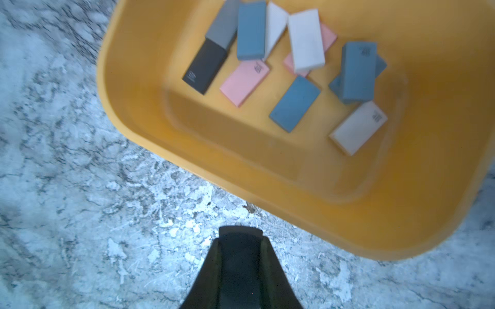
A caption banner slides in from one edge of the photo. From which edge, top or bottom, must it come to cover the white eraser at column 354, row 131 before the black eraser at column 210, row 57?
(A) top
(B) bottom

B

To pass between the white eraser at column 354, row 131 and the black eraser at column 210, row 57 without going around either, which side of the white eraser at column 354, row 131 should the fingers skim past, left or right?
(A) right
(B) left

B

Filling the blank in 'the white eraser at column 354, row 131 is to the ___ of the black eraser at column 210, row 57', which word makes it false, right or left?
(A) left
(B) right

A

Of right or left, which half of the picture lacks the part of the shallow yellow plastic storage box at column 385, row 201?
(A) left
(B) right

A

